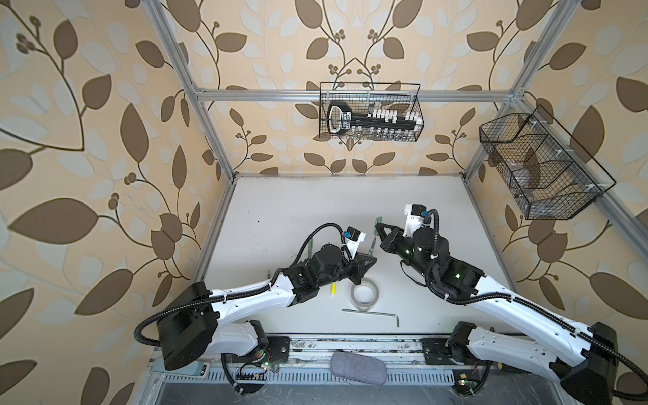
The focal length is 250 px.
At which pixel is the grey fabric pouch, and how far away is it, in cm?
(360, 368), 69.2 cm
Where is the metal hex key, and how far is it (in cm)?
(373, 313), 82.7 cm
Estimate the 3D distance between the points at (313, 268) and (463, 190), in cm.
90.0
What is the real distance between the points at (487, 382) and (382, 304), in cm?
34.3
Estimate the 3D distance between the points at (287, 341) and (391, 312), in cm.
34.6
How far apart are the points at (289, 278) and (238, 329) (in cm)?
17.4
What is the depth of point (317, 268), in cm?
58.2
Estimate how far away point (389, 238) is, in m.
0.658
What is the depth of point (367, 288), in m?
0.871
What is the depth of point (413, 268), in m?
0.592
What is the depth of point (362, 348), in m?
0.763
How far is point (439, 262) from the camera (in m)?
0.525
